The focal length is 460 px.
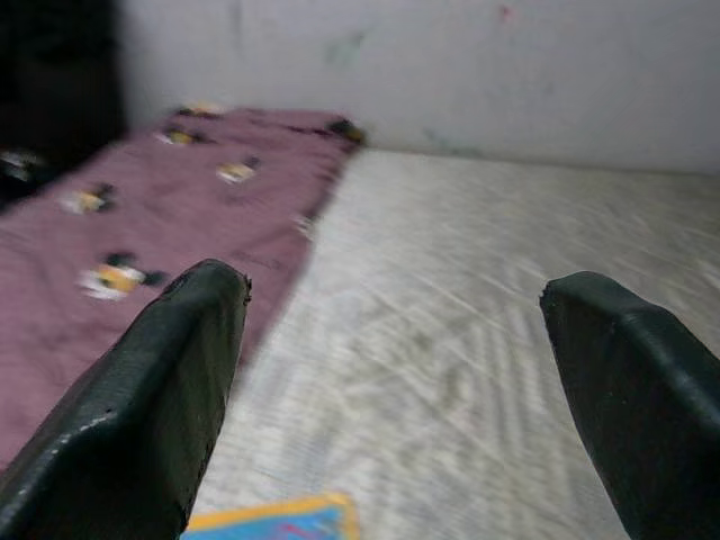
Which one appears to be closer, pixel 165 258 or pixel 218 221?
pixel 165 258

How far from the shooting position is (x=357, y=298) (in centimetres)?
75.7

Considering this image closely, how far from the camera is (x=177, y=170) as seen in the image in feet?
3.663

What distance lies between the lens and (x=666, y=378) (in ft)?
0.210

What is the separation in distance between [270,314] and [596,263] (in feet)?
2.080

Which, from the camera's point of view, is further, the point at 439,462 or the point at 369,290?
the point at 369,290

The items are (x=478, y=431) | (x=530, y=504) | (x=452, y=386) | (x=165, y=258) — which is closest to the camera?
(x=530, y=504)

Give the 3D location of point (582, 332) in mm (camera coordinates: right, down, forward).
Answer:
(42, 13, 86)

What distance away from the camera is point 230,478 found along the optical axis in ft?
1.569

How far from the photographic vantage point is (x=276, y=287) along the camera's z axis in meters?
0.748

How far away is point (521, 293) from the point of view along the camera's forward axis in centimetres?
79.1

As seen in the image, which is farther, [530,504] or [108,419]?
[530,504]

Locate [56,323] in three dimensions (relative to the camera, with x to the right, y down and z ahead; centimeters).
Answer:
(-43.5, 8.4, 64.3)

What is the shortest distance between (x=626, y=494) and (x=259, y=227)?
86.0cm

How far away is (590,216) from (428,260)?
0.475 metres

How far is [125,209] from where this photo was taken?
95.1 cm

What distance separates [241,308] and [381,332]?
603 millimetres

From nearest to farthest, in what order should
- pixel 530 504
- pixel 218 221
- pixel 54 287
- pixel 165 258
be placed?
pixel 530 504
pixel 54 287
pixel 165 258
pixel 218 221

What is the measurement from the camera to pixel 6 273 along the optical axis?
752 millimetres

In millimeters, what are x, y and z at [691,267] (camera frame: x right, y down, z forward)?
(647, 6, 895)

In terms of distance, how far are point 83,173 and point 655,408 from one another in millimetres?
1269

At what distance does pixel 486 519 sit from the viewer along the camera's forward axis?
0.453 meters

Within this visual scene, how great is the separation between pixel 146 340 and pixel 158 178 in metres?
1.123
